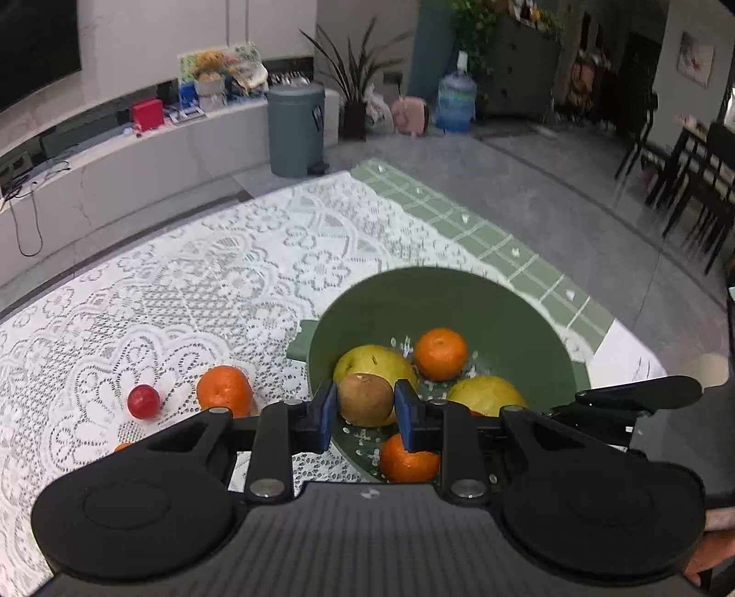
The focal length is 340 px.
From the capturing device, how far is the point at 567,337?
0.358m

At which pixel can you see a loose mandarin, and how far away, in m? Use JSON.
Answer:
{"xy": [224, 391], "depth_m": 0.241}

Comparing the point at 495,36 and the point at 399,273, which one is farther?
the point at 495,36

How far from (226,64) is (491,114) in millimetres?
2007

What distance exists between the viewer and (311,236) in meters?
0.445

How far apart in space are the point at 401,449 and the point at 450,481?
0.566 ft

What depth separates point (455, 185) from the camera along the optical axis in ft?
5.005

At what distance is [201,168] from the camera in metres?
1.307

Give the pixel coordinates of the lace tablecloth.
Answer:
(184, 285)

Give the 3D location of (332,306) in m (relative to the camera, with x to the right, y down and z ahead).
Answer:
(-0.026, 0.000, 0.248)

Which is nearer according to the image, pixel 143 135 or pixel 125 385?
pixel 125 385

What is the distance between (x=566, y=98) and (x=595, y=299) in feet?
12.959

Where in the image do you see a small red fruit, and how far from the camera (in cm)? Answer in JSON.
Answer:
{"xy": [144, 402], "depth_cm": 23.9}

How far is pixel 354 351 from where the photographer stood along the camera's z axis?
254mm

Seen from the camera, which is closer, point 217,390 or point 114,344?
point 217,390

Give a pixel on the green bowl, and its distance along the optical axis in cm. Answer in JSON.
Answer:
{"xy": [506, 299], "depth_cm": 28.5}

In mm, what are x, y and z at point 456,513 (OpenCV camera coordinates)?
(16, 38, 53)

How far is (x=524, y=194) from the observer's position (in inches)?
61.08

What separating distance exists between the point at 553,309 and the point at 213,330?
39.9 cm

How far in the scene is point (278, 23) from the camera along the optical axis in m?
1.243

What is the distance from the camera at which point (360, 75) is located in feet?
5.108
